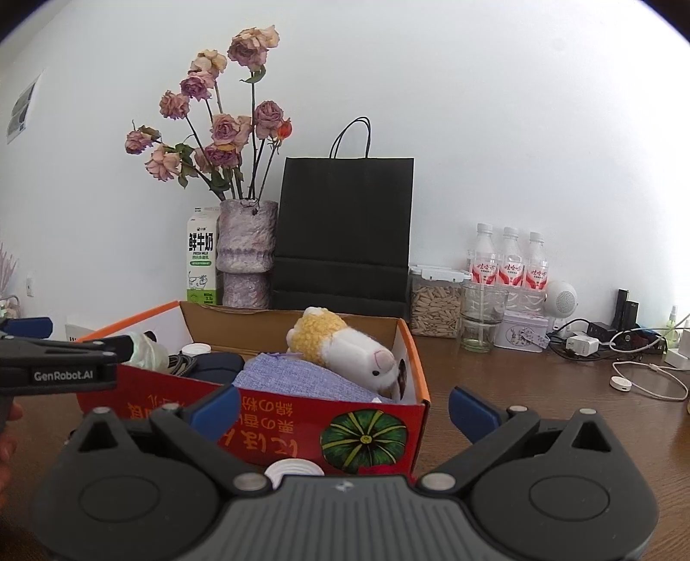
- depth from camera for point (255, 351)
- 44.4 cm.
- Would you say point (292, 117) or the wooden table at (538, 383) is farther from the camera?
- Point (292, 117).
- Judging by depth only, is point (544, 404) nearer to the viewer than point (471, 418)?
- No.
